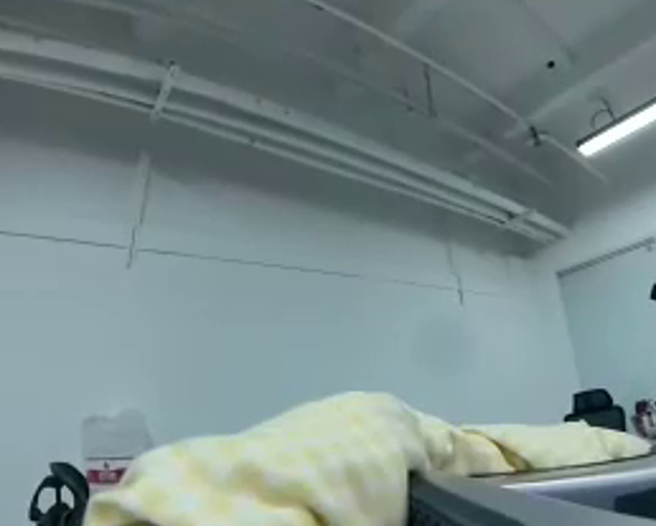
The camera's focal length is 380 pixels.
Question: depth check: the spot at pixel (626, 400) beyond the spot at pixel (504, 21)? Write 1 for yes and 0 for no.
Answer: 1

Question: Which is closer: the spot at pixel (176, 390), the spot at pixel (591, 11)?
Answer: the spot at pixel (176, 390)

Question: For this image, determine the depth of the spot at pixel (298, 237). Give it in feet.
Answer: 7.8 feet

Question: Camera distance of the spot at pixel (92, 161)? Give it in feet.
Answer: 6.1 feet

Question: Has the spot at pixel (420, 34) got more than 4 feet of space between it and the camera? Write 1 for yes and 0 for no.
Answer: 1

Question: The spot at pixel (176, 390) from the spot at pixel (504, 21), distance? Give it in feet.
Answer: 10.2 feet

